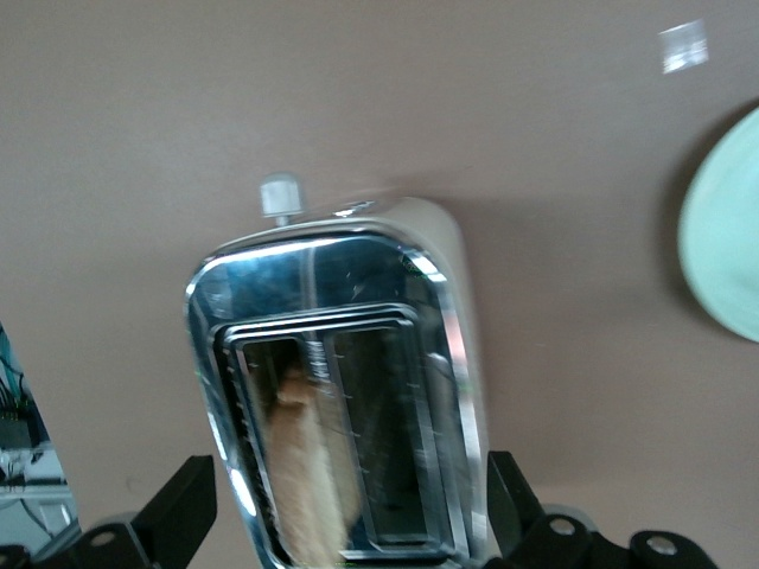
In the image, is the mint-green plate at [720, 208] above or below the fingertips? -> Above.
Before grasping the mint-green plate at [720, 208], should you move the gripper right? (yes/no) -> Yes.
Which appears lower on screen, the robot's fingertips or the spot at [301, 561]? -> The spot at [301, 561].
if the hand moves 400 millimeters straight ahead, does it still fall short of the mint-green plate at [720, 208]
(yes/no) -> No.
